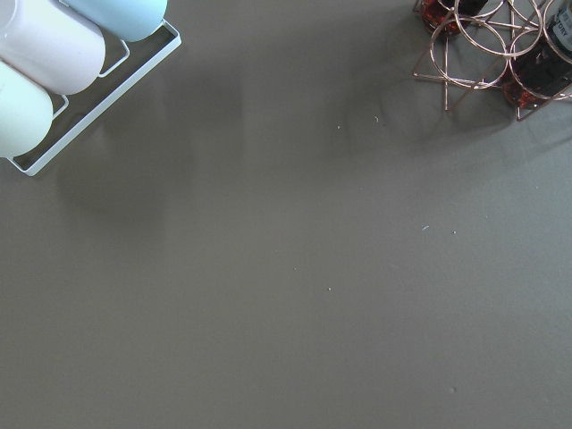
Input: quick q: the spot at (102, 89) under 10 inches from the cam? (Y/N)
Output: N
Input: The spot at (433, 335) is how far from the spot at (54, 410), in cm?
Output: Approximately 38.2 centimeters
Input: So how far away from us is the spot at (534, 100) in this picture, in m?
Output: Approximately 0.475 meters
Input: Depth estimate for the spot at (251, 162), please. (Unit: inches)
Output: Approximately 18.2 inches
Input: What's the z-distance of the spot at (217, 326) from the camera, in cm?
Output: Approximately 42.2 centimeters
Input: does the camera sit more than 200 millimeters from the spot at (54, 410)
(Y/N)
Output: Y
